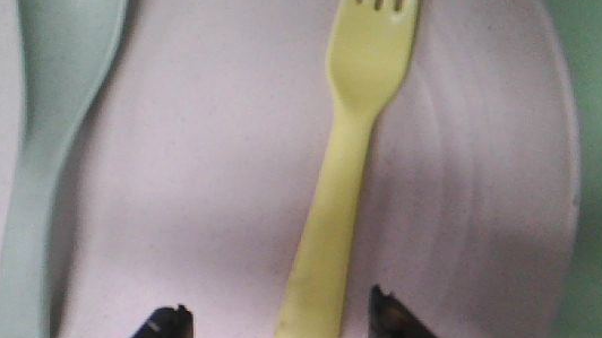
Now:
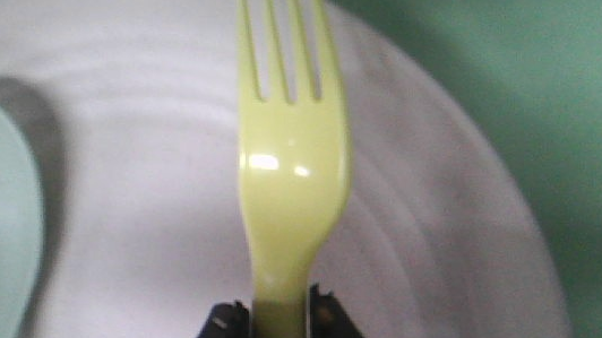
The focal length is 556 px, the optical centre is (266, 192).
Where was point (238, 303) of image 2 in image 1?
on the gripper
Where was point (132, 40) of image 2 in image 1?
out of view
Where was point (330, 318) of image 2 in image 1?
on the gripper
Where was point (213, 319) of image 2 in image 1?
on the gripper
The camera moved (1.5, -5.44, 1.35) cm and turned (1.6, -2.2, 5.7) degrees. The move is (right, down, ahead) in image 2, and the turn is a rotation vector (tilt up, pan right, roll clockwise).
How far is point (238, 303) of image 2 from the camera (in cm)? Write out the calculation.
Same point in image 1: it moves with the camera, so can't triangulate
Estimated depth ≈ 11.6 cm
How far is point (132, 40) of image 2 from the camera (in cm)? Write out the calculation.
Same point in image 1: out of view, so can't triangulate
Estimated depth ≈ 16.3 cm
